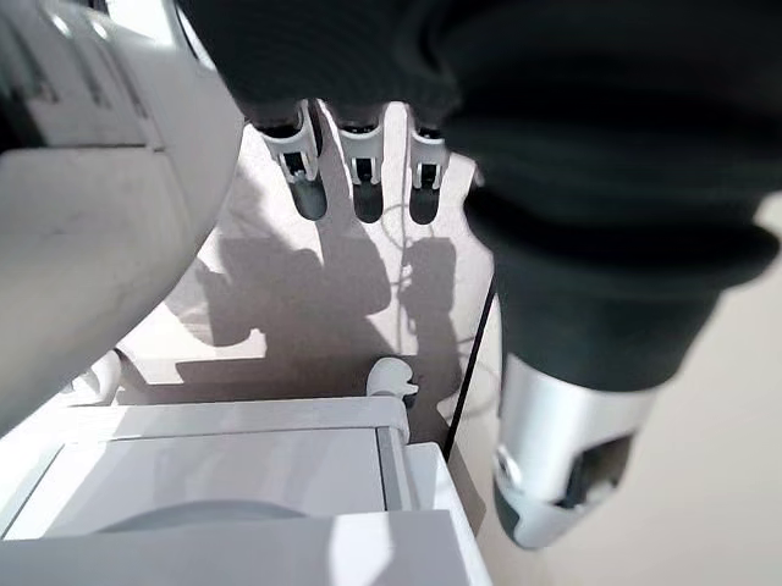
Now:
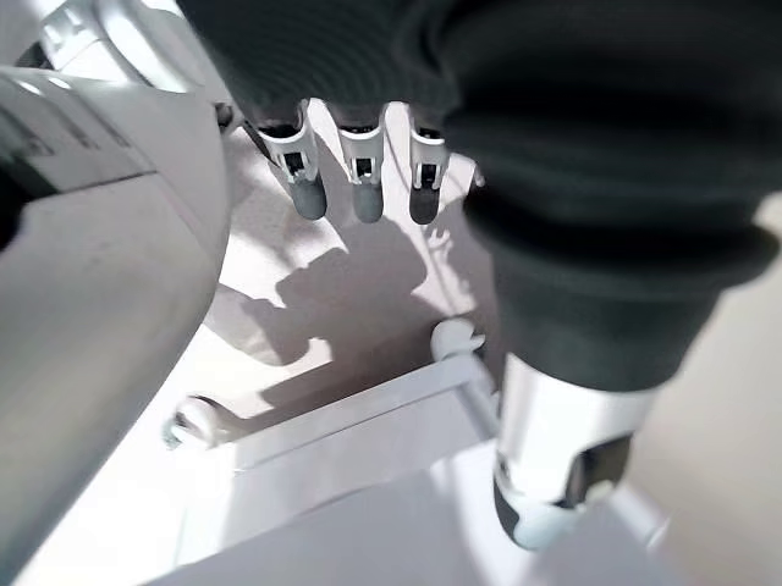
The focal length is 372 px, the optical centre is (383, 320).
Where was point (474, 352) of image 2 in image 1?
[403, 398]
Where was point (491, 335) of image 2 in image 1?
[425, 384]
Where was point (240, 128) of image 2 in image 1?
hidden
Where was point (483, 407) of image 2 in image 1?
[392, 458]
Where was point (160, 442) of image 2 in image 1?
hidden
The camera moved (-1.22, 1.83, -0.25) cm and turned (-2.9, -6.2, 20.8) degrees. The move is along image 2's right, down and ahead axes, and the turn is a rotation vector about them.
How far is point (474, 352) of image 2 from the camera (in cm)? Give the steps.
In image 1: (403, 398)
Lens distortion: small
With the camera's turn undone = (403, 398) rotated by (2.9, 6.2, -20.8) degrees = (466, 360)
Parallax in x = 466 - 474 = -8 px, too small to triangulate
Estimated depth ≈ 74.8 cm
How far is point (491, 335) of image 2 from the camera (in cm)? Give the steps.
In image 1: (425, 384)
Lens distortion: small
With the camera's turn undone = (425, 384) rotated by (2.9, 6.2, -20.8) degrees = (482, 340)
Parallax in x = 482 - 491 = -9 px, too small to triangulate
Estimated depth ≈ 80.5 cm
